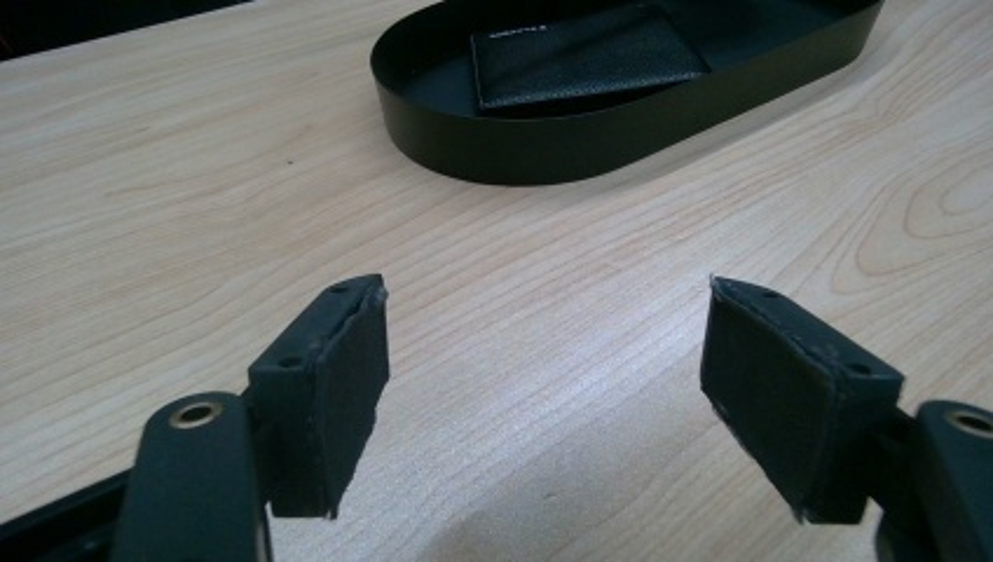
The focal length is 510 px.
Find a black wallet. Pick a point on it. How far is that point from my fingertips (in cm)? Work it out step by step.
Where the fingertips would meet: at (540, 315), depth ≈ 11.4 cm
Black wallet: at (574, 64), depth ≈ 24.7 cm
Forward = object depth - fingertip depth = 24.7 - 11.4 = 13.3 cm
Right of the fingertips ≈ 2.8 cm
Down from the fingertips ≈ -11.3 cm
Distance = √(forward² + right² + down²) = √(13.3² + 2.8² + (-11.3)²) = 17.7 cm
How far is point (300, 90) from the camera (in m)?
0.30
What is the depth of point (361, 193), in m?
0.22
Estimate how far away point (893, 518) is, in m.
0.06
